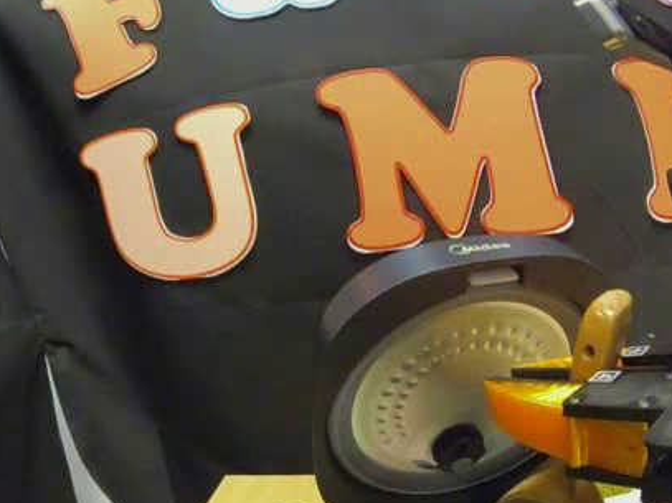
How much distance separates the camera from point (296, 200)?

~32.9 inches

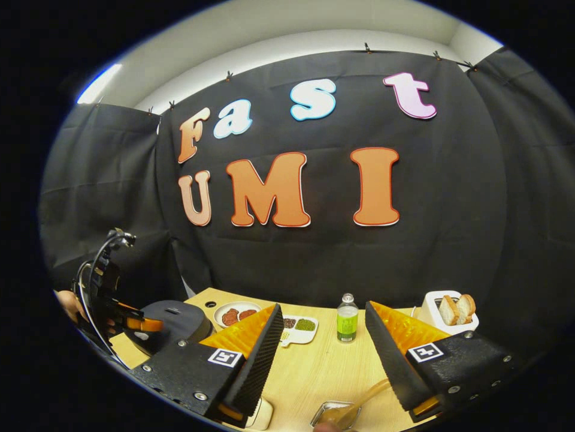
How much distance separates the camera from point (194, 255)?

~38.8 inches

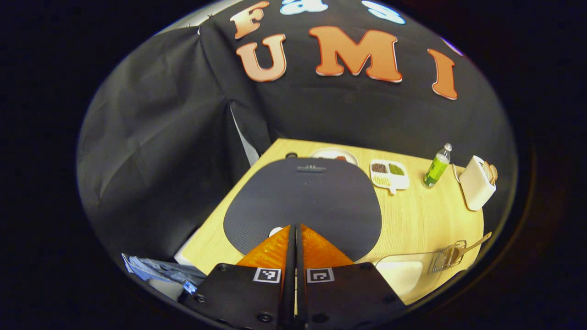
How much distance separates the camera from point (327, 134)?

~29.0 inches

